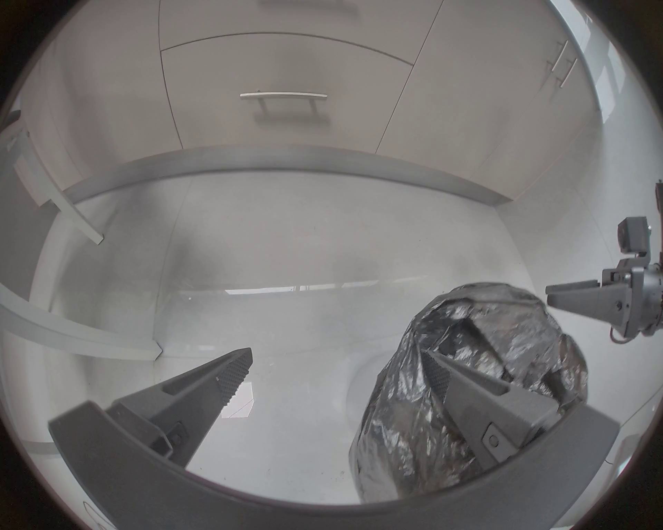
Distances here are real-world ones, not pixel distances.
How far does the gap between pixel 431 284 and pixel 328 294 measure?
25.5cm

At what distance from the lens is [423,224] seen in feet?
1.59

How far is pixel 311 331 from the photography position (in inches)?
11.63

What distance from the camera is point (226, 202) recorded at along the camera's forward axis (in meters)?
0.38

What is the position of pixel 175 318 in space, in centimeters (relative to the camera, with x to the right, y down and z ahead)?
(-27.4, 9.5, 24.8)

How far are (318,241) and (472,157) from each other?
21.20 inches

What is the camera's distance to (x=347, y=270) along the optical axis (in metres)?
0.36

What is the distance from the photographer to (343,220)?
0.42 meters

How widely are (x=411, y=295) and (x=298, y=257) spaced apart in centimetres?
25.4

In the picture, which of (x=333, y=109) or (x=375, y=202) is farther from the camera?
(x=375, y=202)

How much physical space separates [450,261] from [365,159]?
0.37m

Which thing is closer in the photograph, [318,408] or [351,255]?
[318,408]

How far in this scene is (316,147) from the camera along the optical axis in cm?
38.3

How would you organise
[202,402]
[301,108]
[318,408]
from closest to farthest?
[202,402] → [318,408] → [301,108]

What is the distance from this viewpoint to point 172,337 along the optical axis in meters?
0.23

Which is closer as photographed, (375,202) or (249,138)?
(249,138)

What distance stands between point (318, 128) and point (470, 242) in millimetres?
578

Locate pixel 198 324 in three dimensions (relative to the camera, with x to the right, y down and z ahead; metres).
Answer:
(-0.226, 0.102, 0.256)

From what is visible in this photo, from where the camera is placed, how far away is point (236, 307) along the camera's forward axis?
0.934ft

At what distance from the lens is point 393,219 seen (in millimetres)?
463

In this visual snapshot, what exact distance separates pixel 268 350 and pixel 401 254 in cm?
35.0

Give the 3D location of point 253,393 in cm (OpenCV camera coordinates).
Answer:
(-12.0, 20.2, 23.1)

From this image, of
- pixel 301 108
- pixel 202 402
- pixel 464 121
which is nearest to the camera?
pixel 202 402
